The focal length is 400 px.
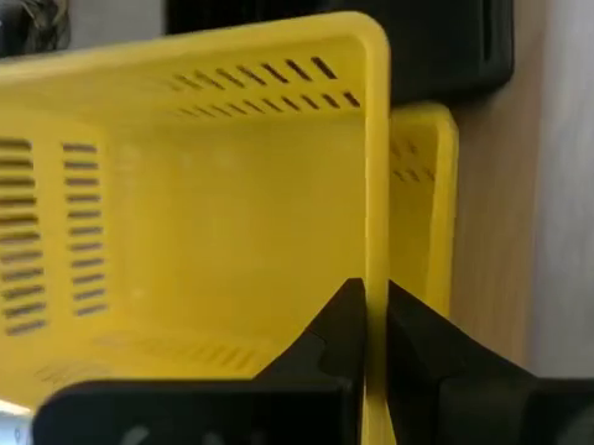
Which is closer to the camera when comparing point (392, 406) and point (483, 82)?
point (392, 406)

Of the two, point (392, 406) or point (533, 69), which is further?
point (533, 69)

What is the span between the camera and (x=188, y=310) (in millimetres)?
201

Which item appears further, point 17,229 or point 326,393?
point 17,229

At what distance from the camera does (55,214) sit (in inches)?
7.65

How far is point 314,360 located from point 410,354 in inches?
0.70

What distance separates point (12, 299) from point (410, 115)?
185 mm

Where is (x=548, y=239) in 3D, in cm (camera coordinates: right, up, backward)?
(12.8, -0.8, -19.1)

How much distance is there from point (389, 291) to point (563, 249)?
0.146 m

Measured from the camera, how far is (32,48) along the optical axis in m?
2.455

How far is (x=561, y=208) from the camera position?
188 mm

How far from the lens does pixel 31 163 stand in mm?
186

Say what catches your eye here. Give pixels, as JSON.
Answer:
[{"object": "yellow basket", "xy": [171, 223]}]

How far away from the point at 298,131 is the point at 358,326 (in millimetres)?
110

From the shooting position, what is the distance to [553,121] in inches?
7.51

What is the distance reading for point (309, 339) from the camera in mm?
70

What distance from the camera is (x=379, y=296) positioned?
88mm

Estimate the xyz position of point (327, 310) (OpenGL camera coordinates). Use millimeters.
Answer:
(6, -18, -83)
